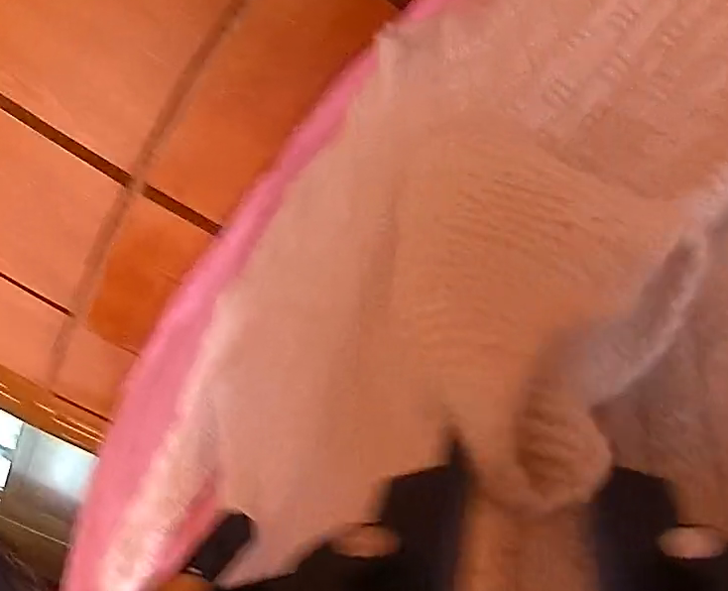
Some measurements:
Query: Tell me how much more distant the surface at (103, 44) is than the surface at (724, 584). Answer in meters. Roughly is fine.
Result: approx. 0.45 m
